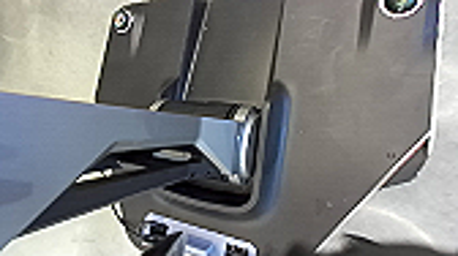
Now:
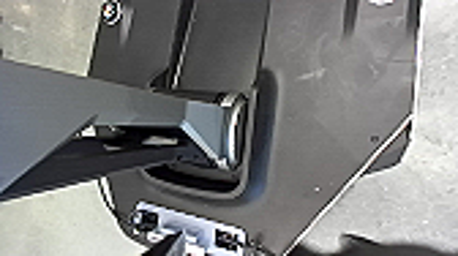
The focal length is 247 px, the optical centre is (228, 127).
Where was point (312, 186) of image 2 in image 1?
[324, 202]
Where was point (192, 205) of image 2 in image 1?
[202, 218]
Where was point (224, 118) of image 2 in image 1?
[238, 132]
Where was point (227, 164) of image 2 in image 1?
[238, 178]
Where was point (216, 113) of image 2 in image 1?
[229, 128]
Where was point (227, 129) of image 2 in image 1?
[240, 144]
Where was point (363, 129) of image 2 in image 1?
[379, 144]
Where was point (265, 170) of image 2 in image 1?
[277, 184]
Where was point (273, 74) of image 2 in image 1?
[285, 87]
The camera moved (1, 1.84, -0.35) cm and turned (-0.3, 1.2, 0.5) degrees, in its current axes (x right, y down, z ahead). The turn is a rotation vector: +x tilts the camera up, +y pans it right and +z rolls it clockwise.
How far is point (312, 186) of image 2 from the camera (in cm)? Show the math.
In image 1: (324, 202)
Lens distortion: small
Corrected for the turn = (324, 202) rotated by (0.3, -1.2, -0.5) degrees = (319, 199)
Disparity in y = 199 − 186 = 13 px
Pixels from centre = 199 − 127 = 72 px
Depth = (focal length × move down − pixels from centre × move ahead) ÷ disparity = (247 × 1.84 − 72 × (-0.35)) ÷ 13 = (454.48 − (-25.2)) ÷ 13 = 479.68 ÷ 13 = 36.9 cm
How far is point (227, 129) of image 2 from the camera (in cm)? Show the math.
In image 1: (240, 144)
Lens distortion: small
Corrected for the turn = (240, 144) rotated by (0.3, -1.2, -0.5) degrees = (235, 143)
Disparity in y = 143 − 129 = 14 px
Pixels from centre = 143 − 127 = 16 px
Depth = (focal length × move down − pixels from centre × move ahead) ÷ disparity = (247 × 1.84 − 16 × (-0.35)) ÷ 14 = (454.48 − (-5.6)) ÷ 14 = 460.08 ÷ 14 = 32.9 cm
